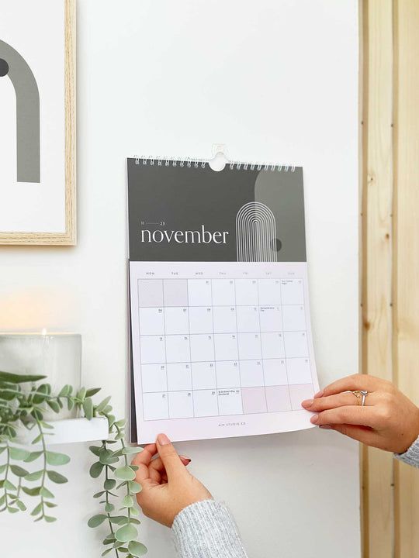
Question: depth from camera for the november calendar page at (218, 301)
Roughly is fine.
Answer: 105 centimetres.

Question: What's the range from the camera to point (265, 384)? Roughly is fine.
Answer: 105 centimetres.

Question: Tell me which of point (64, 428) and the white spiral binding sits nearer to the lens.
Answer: Point (64, 428).

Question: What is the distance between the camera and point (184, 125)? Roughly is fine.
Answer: 106 centimetres.

